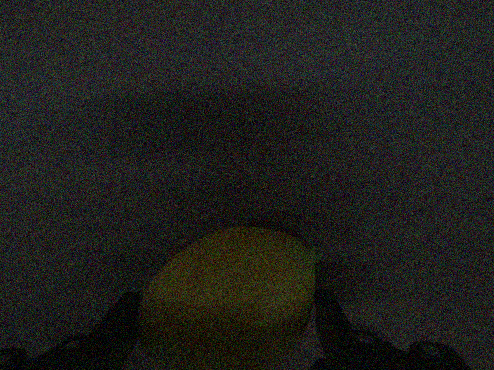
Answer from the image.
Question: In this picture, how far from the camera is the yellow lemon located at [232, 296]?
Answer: 11.1 cm

